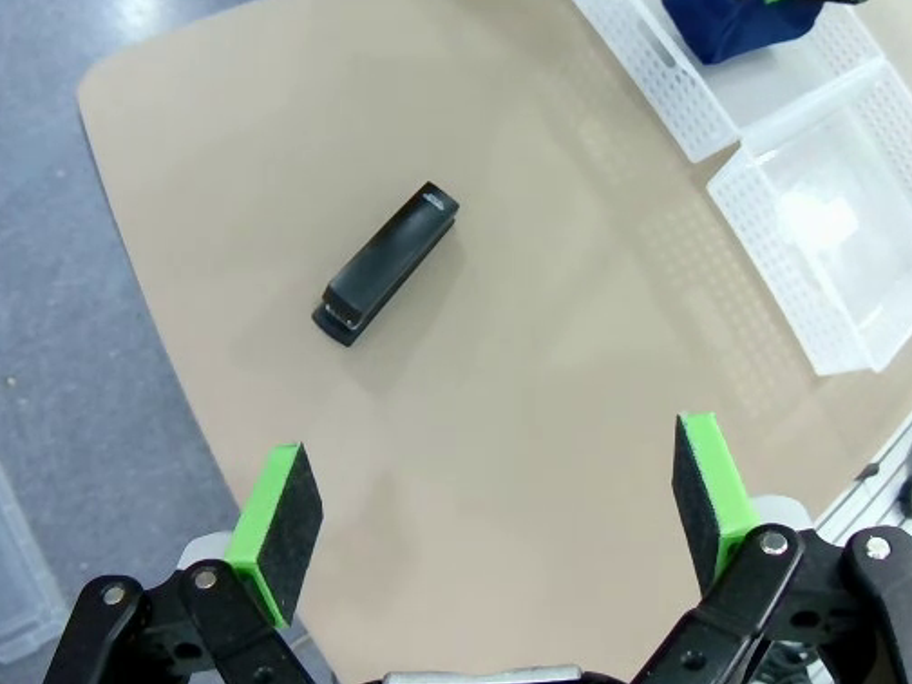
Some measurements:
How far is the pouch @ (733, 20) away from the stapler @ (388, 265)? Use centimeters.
36.5
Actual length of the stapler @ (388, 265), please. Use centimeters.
12.0
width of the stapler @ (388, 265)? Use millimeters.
33
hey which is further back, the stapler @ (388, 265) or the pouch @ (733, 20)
pouch
